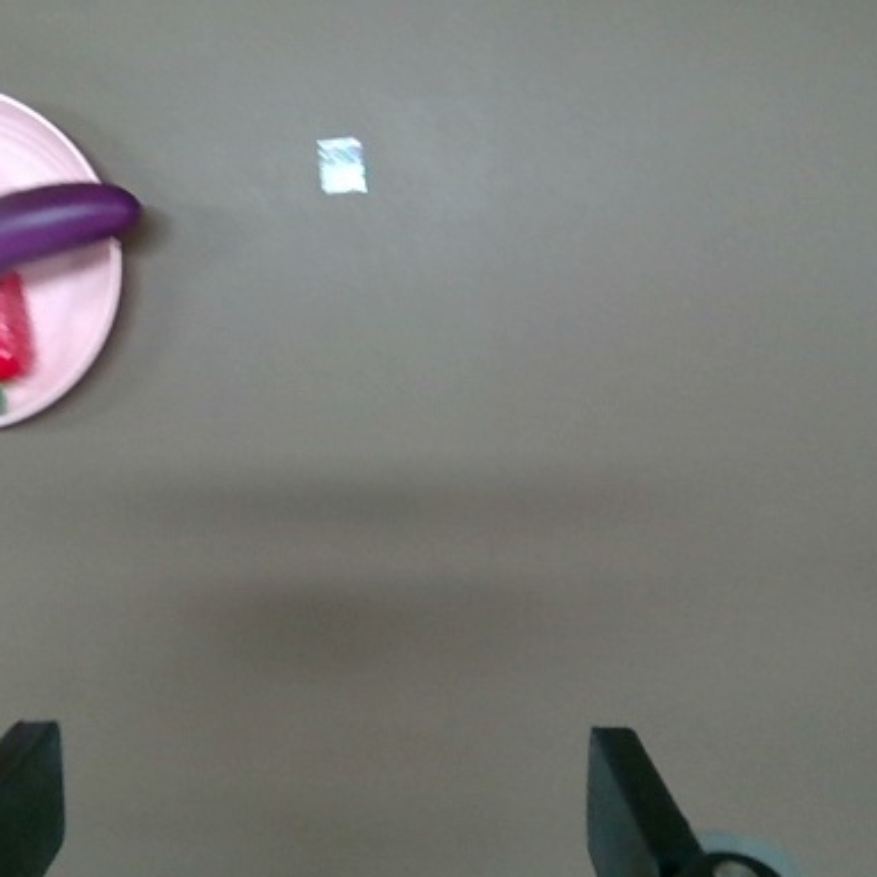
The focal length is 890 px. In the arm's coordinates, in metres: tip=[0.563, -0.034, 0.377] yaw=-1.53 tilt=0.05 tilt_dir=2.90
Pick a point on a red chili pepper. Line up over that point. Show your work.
Red chili pepper: at (3, 327)
Going straight down, the gripper lands at: (378, 422)
Gap right in the image ≈ -0.215 m
Gap up in the image ≈ 0.064 m
Image right, in the arm's axes = (cos(yaw), sin(yaw)) = (cos(-1.53), sin(-1.53)) = (0.041, -0.999)
Image up, in the arm's axes = (-sin(yaw), cos(yaw)) = (0.999, 0.041)
Move = gap right · image right + gap up · image up = -0.215 · (0.041, -0.999) + 0.064 · (0.999, 0.041) = (0.055, 0.217) m
Goal = tip + move = (0.563, -0.034) + (0.055, 0.217) = (0.618, 0.183) m
Distance to move = √(0.055² + 0.217²) = 0.224 m
Lined up before moving (within 0.02 m)? 0.224 ≥ 0.02, so no
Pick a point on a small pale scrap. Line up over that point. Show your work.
Small pale scrap: at (340, 154)
Going straight down, the gripper lands at: (378, 422)
Gap right in the image ≈ -0.020 m
Gap up in the image ≈ 0.159 m
Image right, in the arm's axes = (cos(yaw), sin(yaw)) = (cos(-1.53), sin(-1.53)) = (0.041, -0.999)
Image up, in the arm's axes = (-sin(yaw), cos(yaw)) = (0.999, 0.041)
Move = gap right · image right + gap up · image up = -0.020 · (0.041, -0.999) + 0.159 · (0.999, 0.041) = (0.158, 0.026) m
Goal = tip + move = (0.563, -0.034) + (0.158, 0.026) = (0.721, -0.008) m
Distance to move = √(0.158² + 0.026²) = 0.160 m
Lined up before moving (within 0.02 m)? 0.160 ≥ 0.02, so no
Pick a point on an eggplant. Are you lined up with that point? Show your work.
Eggplant: at (19, 226)
Going straight down, the gripper lands at: (378, 422)
Gap right in the image ≈ -0.190 m
Gap up in the image ≈ 0.119 m
Image right, in the arm's axes = (cos(yaw), sin(yaw)) = (cos(-1.53), sin(-1.53)) = (0.041, -0.999)
Image up, in the arm's axes = (-sin(yaw), cos(yaw)) = (0.999, 0.041)
Move = gap right · image right + gap up · image up = -0.190 · (0.041, -0.999) + 0.119 · (0.999, 0.041) = (0.111, 0.195) m
Goal = tip + move = (0.563, -0.034) + (0.111, 0.195) = (0.674, 0.161) m
Distance to move = √(0.111² + 0.195²) = 0.224 m
Lined up (within 0.02 m)? 0.224 ≥ 0.02, so no
